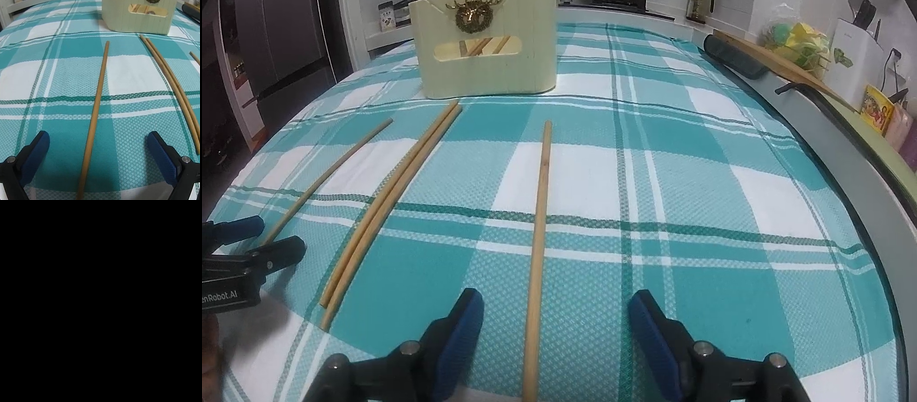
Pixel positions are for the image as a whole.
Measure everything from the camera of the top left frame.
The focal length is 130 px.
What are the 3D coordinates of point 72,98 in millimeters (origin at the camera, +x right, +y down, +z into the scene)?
(-30, -2, 140)

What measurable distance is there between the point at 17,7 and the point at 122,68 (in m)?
0.788

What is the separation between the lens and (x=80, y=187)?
3.39 inches

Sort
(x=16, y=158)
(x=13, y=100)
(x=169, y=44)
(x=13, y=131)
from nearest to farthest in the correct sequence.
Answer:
(x=16, y=158)
(x=13, y=131)
(x=13, y=100)
(x=169, y=44)

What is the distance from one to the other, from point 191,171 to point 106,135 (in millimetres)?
80

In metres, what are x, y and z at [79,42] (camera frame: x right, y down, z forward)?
(-0.038, -0.105, 0.213)

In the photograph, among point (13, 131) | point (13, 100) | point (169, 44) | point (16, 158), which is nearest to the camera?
point (16, 158)

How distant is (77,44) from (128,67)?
10.2 centimetres

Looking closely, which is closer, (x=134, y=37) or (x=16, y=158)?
(x=16, y=158)

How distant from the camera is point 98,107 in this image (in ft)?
0.437

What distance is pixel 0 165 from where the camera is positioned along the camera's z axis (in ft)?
0.184

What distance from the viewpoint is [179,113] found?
12.7cm

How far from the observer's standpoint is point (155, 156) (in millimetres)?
91

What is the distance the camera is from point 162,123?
4.77 inches

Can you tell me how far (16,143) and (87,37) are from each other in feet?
0.701

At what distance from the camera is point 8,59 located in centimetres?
19.2

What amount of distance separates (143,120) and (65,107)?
8.2 centimetres

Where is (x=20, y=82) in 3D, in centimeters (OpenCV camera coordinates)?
(-11.3, -2.5, 15.6)

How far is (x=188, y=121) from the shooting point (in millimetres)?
119

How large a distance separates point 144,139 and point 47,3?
2.399ft

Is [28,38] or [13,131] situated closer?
[13,131]

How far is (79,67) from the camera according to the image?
17.1 cm

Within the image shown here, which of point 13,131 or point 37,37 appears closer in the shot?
point 13,131
